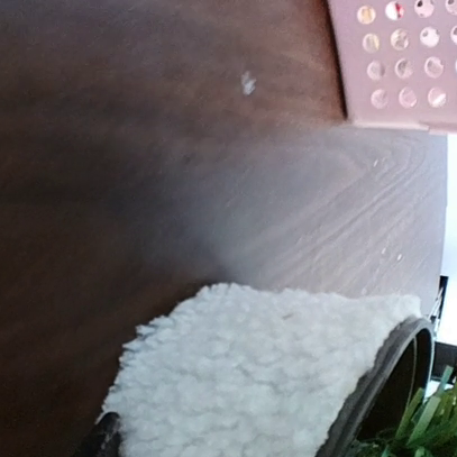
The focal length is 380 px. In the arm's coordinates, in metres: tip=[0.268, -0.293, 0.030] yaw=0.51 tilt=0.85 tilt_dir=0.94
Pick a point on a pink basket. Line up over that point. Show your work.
Pink basket: at (410, 33)
Where the gripper would land: (139, 401)
Gap right in the image ≈ 0.120 m
Gap up in the image ≈ 0.145 m
Image right, in the arm's axes = (cos(yaw), sin(yaw)) = (cos(0.51), sin(0.51)) = (0.873, 0.488)
Image up, in the arm's axes = (-sin(yaw), cos(yaw)) = (-0.488, 0.873)
Move = gap right · image right + gap up · image up = 0.120 · (0.873, 0.488) + 0.145 · (-0.488, 0.873) = (0.034, 0.185) m
New position = tip + move = (0.268, -0.293) + (0.034, 0.185) = (0.302, -0.108) m
Distance to move = √(0.034² + 0.185²) = 0.188 m
Lined up already (within 0.02 m)? 0.188 ≥ 0.02, so no
